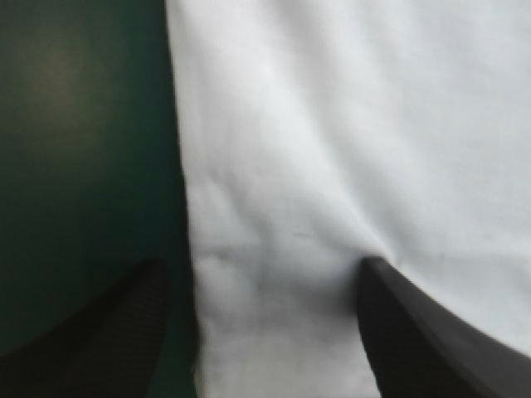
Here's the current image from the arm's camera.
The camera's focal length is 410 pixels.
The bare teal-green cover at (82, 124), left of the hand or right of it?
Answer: left
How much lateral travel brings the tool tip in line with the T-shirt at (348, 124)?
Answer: right: 21 millimeters
